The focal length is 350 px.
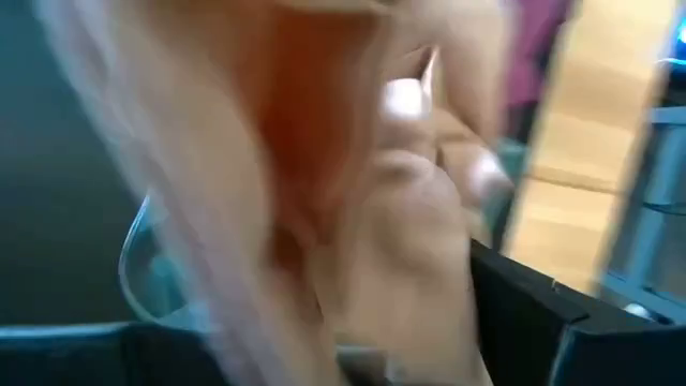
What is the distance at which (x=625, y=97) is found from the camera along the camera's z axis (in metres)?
0.278

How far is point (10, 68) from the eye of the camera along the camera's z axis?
205 mm

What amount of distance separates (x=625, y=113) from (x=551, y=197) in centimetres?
9.3

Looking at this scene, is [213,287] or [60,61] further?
[60,61]

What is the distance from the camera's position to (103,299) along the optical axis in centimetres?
23.4

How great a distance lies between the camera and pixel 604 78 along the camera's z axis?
0.894ft

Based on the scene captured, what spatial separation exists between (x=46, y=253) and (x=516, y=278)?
0.903 feet

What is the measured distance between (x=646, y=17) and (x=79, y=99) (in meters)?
0.411

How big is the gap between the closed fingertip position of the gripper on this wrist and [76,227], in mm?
220

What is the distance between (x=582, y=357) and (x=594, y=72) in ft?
0.951

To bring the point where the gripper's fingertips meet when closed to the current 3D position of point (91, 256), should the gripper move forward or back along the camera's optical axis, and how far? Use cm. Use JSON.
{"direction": "forward", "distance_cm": 12.0}

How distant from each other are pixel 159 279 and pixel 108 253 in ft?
0.119

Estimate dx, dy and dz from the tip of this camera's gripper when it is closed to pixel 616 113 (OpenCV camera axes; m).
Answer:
(0.204, -0.084, 0.170)

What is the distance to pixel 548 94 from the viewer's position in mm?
265

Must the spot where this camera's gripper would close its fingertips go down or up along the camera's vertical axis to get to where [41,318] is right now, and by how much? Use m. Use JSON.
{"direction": "down", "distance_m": 0.064}

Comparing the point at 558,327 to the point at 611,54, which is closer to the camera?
the point at 558,327

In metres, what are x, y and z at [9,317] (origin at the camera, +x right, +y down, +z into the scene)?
(-0.220, 0.080, 0.225)

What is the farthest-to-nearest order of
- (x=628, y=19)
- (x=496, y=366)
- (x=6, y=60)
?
(x=628, y=19) → (x=6, y=60) → (x=496, y=366)

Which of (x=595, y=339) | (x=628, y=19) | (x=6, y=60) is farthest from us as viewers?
(x=628, y=19)

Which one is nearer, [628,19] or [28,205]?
[28,205]

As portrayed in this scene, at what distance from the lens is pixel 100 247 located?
229mm

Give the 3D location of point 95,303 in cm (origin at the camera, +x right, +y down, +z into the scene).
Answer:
(-17.1, 7.4, 23.4)

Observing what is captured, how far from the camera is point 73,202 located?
22.2 centimetres

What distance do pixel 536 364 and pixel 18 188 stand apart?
28.6 cm

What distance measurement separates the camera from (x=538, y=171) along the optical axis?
272 millimetres

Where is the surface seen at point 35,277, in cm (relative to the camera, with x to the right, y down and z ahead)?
(-20.3, 5.4, 22.5)

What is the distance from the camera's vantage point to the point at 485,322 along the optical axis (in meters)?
0.086
